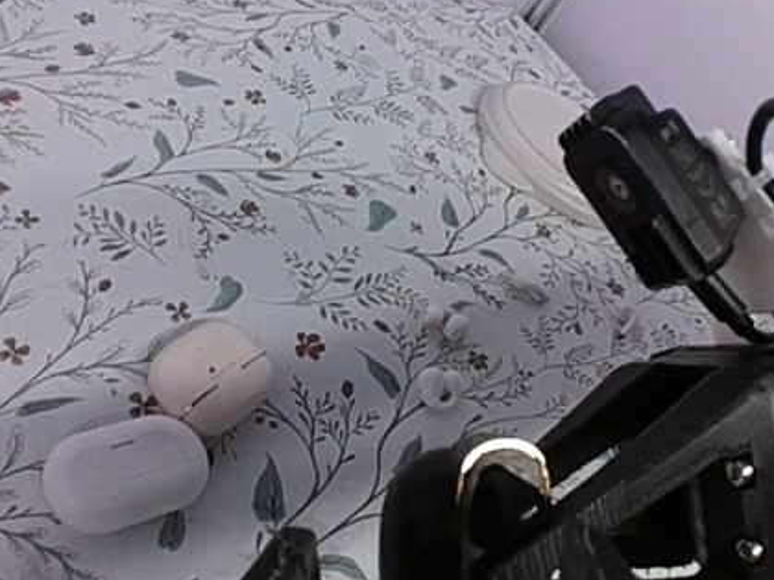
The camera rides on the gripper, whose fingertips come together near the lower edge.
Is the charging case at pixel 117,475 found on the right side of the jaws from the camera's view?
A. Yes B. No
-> B.
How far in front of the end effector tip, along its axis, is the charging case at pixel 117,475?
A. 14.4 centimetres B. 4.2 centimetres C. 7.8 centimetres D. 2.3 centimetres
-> C.
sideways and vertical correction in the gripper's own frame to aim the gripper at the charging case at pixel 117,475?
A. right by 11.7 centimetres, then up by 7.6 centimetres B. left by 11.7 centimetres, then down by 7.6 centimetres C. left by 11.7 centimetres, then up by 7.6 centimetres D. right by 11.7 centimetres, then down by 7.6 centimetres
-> B.
